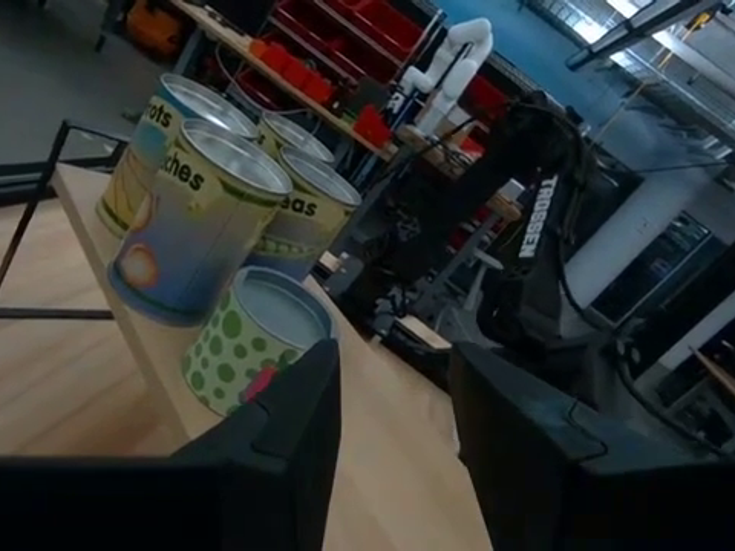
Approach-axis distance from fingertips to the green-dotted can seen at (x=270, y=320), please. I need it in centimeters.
Approx. 13.0 centimeters
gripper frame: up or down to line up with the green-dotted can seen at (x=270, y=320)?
Down
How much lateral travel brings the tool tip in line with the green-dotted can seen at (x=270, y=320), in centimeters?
Left by 5.4 centimeters
